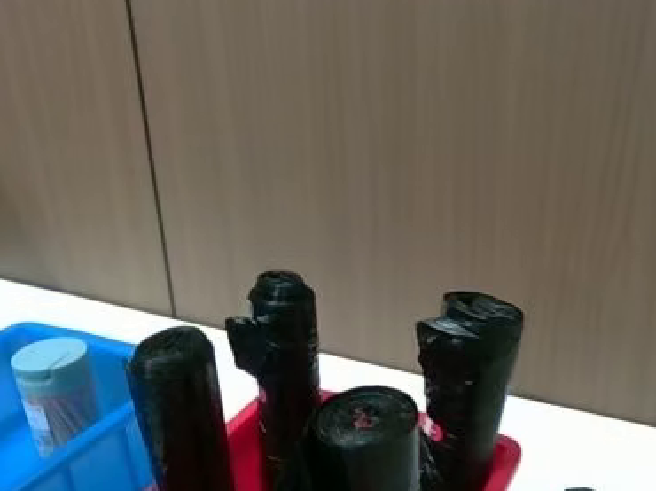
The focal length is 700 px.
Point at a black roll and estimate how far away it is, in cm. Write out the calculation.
Pixel: (172, 380)
Endpoints: (151, 462), (227, 452)
Apparent size = sqrt((227 - 151)**2 + (462 - 452)**2) = 77 px
Physical size ~ 3.6 cm
Distance from the camera = focal length * physical size / apparent size = 700 * 3.6 / 77 = 32.7 cm
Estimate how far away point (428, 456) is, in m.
0.39
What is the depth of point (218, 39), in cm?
59.1
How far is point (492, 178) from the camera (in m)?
0.54
